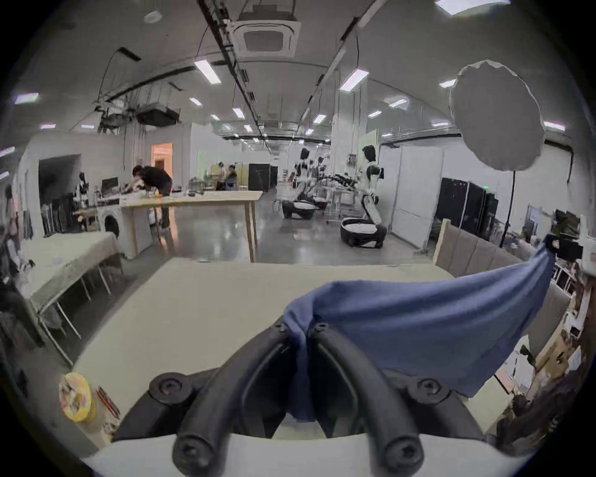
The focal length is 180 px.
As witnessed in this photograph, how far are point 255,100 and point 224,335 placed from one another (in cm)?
882.8

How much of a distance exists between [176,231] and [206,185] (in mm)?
3582

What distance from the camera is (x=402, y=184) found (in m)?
2.891

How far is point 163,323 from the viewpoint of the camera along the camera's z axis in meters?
0.525

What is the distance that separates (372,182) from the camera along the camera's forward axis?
2245mm

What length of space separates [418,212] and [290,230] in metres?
2.322

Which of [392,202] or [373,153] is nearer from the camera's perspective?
[373,153]

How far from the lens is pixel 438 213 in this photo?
3528 mm

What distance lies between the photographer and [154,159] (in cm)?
509.3

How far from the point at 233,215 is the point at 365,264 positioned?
328.0cm

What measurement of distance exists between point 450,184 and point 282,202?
13.427ft

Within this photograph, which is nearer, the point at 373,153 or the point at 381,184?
the point at 373,153

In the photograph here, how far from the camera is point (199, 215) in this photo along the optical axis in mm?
4091

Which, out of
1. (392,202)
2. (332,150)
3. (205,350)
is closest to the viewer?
(205,350)

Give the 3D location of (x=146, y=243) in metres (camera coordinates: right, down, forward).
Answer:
(-2.203, 0.067, 1.953)

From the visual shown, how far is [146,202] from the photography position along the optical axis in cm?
147.8

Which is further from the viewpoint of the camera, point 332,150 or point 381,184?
point 332,150

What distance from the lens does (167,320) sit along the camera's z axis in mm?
544

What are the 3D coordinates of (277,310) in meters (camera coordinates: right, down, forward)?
(-0.090, 0.303, 0.705)

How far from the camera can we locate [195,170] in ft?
18.980

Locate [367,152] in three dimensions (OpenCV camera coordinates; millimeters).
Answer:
(1021, -1275, 2273)

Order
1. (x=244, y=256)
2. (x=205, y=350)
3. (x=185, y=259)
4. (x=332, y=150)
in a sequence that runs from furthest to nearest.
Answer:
(x=332, y=150) > (x=244, y=256) > (x=185, y=259) > (x=205, y=350)

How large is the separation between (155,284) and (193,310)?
35.0 centimetres
